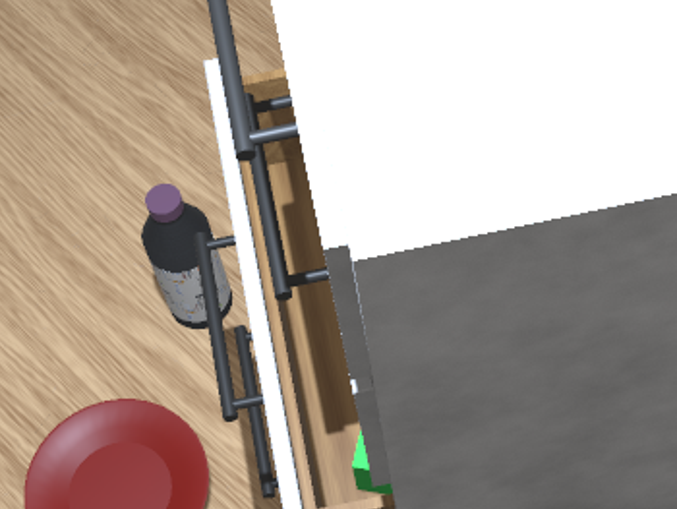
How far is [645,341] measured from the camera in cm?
79.6

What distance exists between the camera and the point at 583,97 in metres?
0.70

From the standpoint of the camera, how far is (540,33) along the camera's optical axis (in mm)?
724

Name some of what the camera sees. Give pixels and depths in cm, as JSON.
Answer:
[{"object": "bottle", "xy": [178, 256], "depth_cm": 128.1}]

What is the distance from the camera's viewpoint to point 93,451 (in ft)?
4.38

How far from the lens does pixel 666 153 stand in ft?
2.24

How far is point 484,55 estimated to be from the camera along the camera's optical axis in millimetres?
721

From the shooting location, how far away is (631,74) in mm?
707

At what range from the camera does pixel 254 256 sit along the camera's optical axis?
106.0 cm

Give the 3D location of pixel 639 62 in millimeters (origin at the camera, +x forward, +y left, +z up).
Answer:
(710, -139, 89)
